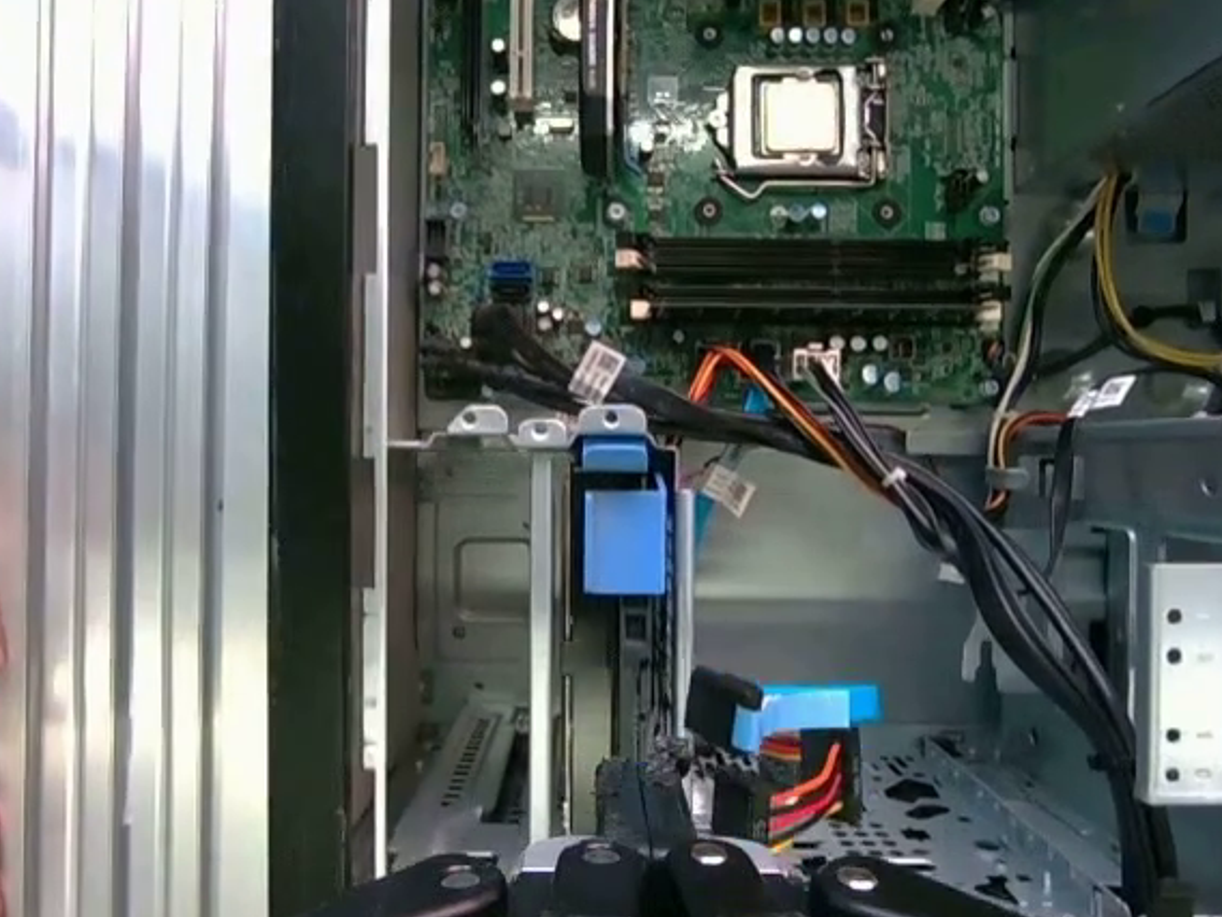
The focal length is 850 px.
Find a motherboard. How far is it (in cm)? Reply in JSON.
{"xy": [700, 140], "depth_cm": 35.7}
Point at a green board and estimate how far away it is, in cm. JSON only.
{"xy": [508, 192], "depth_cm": 35.7}
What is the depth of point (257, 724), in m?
0.381
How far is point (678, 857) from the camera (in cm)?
11.1
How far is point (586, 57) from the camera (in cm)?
28.9
